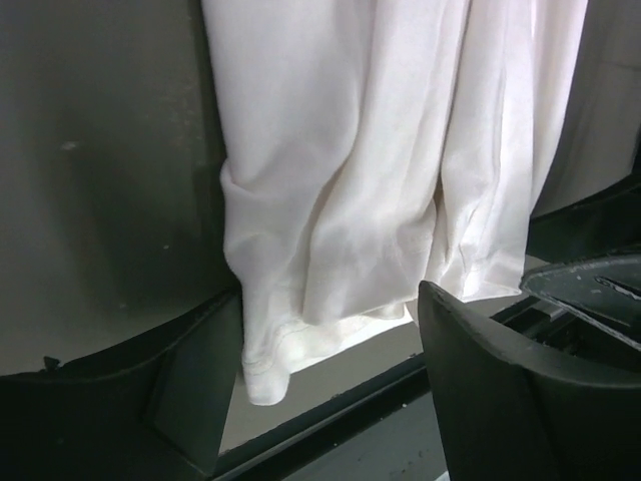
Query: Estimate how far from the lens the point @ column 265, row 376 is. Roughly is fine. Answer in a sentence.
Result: From the viewpoint of this photo, the point @ column 265, row 376 is 15 centimeters away.
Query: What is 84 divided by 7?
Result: 12
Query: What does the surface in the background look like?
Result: It is a plain, dark grey surface with a few small pale specks.
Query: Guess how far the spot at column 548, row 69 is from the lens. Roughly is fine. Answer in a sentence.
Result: The camera's distance to the spot at column 548, row 69 comes out to 18 centimeters.
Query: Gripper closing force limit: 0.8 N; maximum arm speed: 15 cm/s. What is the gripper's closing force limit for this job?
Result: The gripper's closing force limit is 0.8 N.
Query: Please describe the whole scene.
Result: A piece of white cloth hangs in loose folds down the middle of the view, against a dark grey background. Two dark gripper fingers reach in from the bottom, on either side of the cloth's lower end. Another dark object with a curved edge is partly visible at the right.
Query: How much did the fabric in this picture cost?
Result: Can't tell from the photo.
